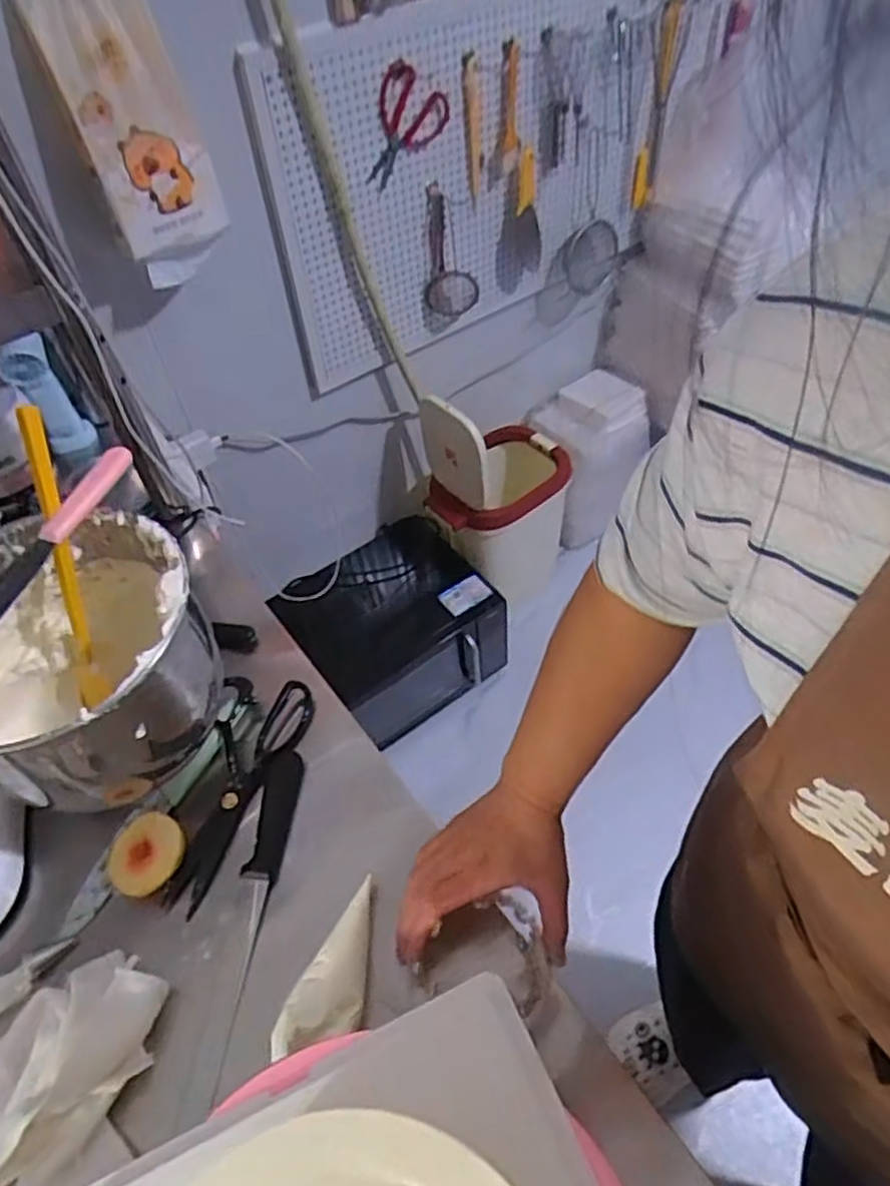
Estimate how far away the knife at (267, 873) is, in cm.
62.3
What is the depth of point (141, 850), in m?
0.62
